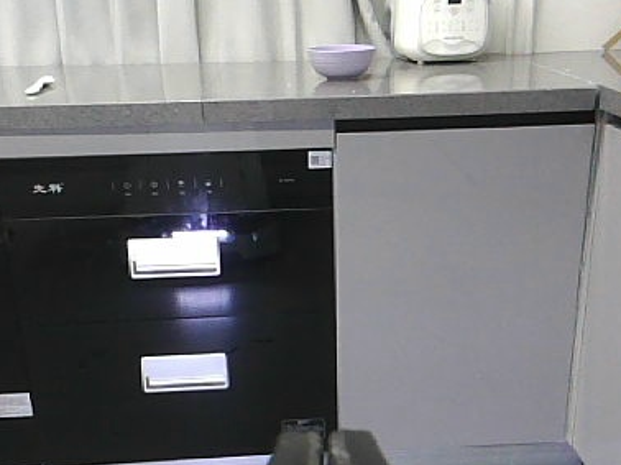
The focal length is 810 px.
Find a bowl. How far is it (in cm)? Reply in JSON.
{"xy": [349, 59], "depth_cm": 153.2}
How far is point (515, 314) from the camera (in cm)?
156.3
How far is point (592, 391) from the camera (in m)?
1.54
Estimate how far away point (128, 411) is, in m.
1.59
